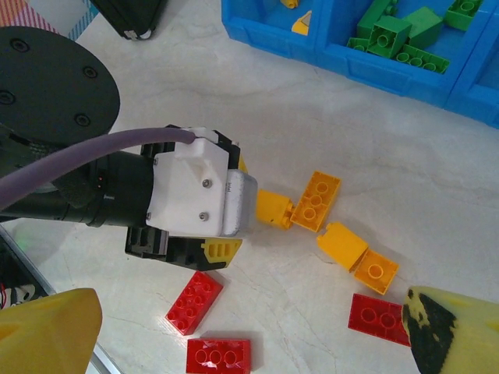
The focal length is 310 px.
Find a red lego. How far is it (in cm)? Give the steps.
Position in the image: (376, 317)
Opposite edges: (377, 336), (386, 301)
Size in the image = sqrt((386 - 377)^2 + (336 - 301)^2) = 36 px
Actual size: about 3.1 cm
Distance from the camera = focal length * actual size / size in the image = 310 * 3.1 / 36 = 26.7 cm
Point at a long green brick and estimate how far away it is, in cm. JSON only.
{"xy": [362, 29], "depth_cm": 37.4}
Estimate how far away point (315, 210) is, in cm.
32.8
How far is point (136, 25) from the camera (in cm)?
51.6
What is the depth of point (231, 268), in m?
0.355
